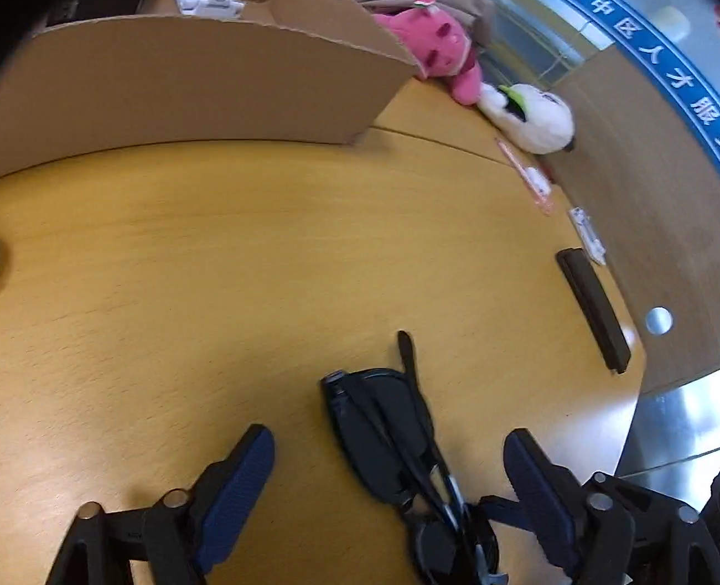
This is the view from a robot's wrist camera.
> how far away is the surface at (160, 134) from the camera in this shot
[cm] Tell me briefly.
It's 14.6 centimeters away.
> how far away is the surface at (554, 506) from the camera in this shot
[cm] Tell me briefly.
It's 6.1 centimeters away.
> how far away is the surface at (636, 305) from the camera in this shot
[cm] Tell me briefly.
It's 50.6 centimeters away.
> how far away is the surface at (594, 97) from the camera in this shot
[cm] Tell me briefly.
It's 48.6 centimeters away.
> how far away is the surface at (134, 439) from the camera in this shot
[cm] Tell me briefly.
It's 9.2 centimeters away.
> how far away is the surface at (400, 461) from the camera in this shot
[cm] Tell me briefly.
It's 13.0 centimeters away.
